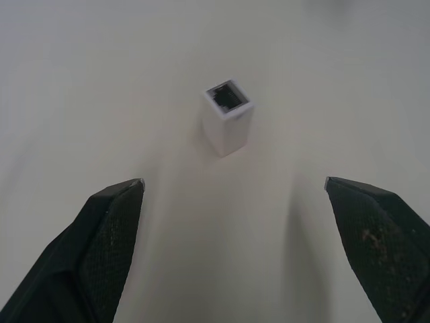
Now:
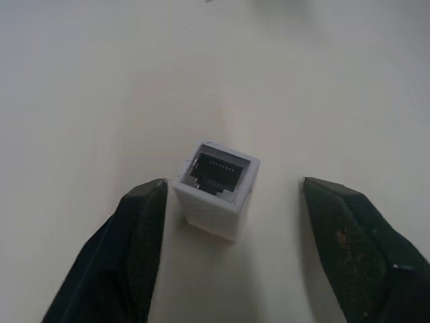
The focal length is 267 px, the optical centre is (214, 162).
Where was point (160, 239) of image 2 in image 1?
on the gripper
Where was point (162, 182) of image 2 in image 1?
on the gripper
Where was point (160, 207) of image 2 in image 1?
on the gripper
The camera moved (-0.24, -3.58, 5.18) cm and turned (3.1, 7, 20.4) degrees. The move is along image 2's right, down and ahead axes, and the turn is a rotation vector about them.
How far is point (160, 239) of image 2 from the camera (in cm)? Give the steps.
In image 1: it moves with the camera, so can't triangulate
Depth by eye ≈ 8.8 cm
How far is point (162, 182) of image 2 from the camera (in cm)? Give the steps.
In image 1: it moves with the camera, so can't triangulate
Depth by eye ≈ 9.3 cm
